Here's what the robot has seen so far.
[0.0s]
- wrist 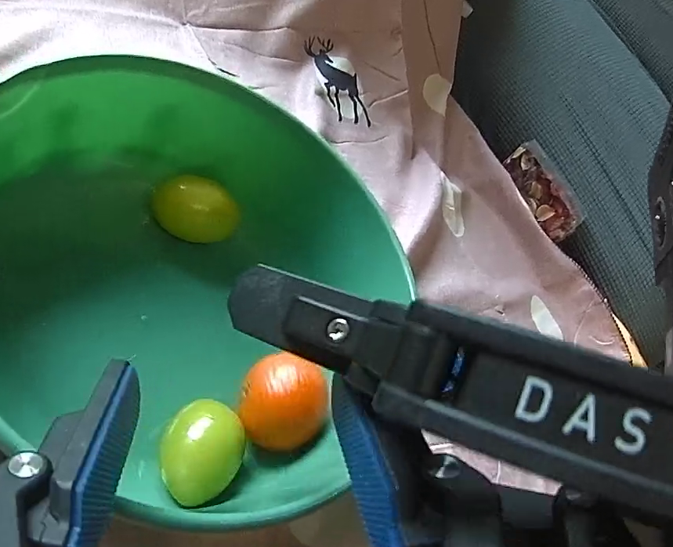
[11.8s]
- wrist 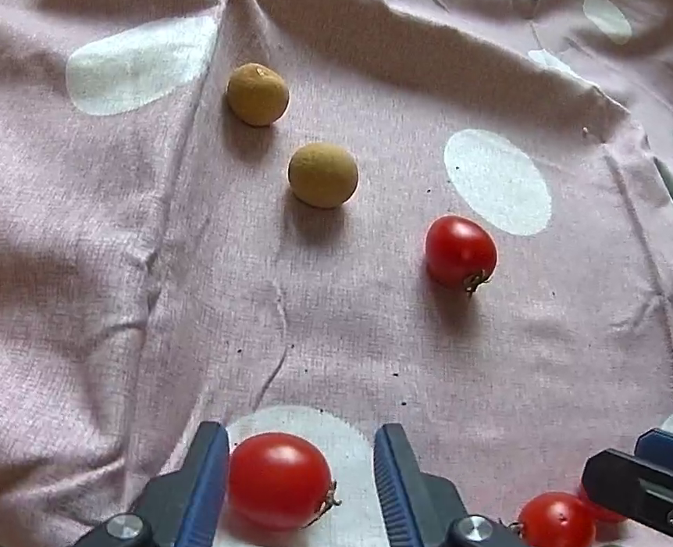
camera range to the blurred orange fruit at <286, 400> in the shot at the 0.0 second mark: 173 millimetres
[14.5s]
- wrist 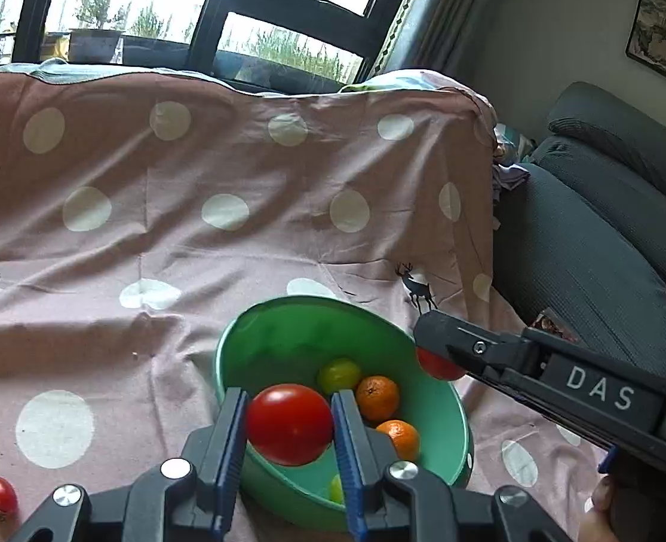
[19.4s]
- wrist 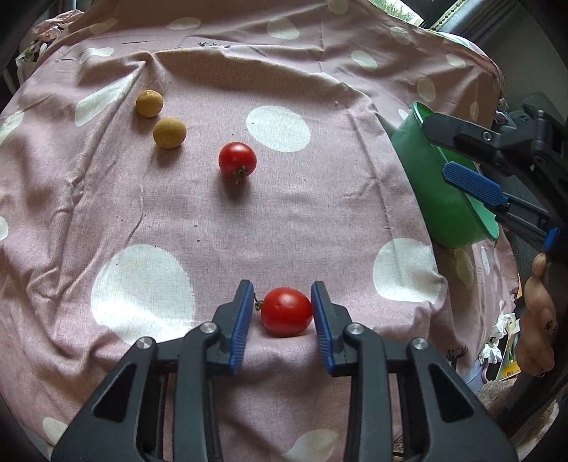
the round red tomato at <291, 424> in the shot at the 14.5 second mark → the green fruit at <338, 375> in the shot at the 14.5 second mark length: 227 millimetres
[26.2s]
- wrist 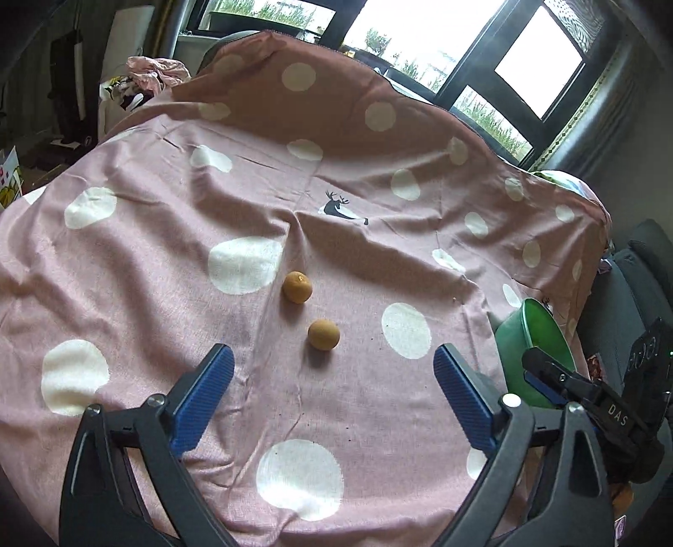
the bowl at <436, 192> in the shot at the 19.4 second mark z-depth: 168 millimetres
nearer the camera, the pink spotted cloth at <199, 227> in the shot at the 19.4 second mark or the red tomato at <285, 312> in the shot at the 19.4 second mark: The red tomato
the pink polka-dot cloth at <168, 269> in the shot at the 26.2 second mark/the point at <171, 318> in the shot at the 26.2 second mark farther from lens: The pink polka-dot cloth at <168, 269> in the shot at the 26.2 second mark
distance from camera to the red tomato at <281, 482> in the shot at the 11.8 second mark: 110 millimetres
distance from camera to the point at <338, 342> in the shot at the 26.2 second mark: 225 millimetres
